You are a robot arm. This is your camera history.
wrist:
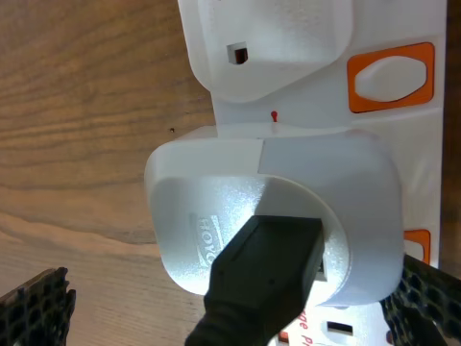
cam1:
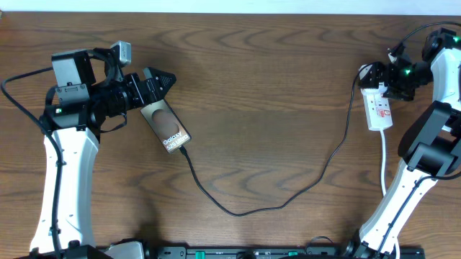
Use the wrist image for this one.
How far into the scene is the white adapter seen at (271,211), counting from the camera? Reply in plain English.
The camera sees the white adapter seen at (271,211) at a depth of 7.0 centimetres.
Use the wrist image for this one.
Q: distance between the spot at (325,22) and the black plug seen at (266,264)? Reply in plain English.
The segment joining the spot at (325,22) and the black plug seen at (266,264) has a length of 6.2 centimetres.
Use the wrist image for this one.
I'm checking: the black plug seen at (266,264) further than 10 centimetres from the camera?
No
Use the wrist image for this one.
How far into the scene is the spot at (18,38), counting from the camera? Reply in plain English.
The z-distance from the camera to the spot at (18,38) is 16.1 centimetres.
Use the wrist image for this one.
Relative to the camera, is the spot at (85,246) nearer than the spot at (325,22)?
No
